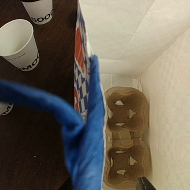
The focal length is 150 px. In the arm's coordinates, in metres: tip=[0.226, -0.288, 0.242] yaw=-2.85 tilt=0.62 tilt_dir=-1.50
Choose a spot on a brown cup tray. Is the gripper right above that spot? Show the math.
Brown cup tray: at (126, 139)
Spot straight below the gripper: (91, 149)
Gap right in the image ≈ 0.076 m
Gap up in the image ≈ 0.025 m
Image right, in the arm's axes = (cos(yaw), sin(yaw)) = (cos(-2.85), sin(-2.85)) = (-0.958, -0.287)
Image up, in the arm's axes = (-sin(yaw), cos(yaw)) = (0.287, -0.958)
Move = gap right × image right + gap up × image up = 0.076 × (-0.958, -0.287) + 0.025 × (0.287, -0.958) = (-0.066, -0.046) m
Goal = tip + move = (0.226, -0.288) + (-0.066, -0.046) = (0.160, -0.334) m
Distance to move = √((-0.066)² + (-0.046)²) = 0.080 m
Lined up (within 0.02 m)? 0.080 ≥ 0.02, so no
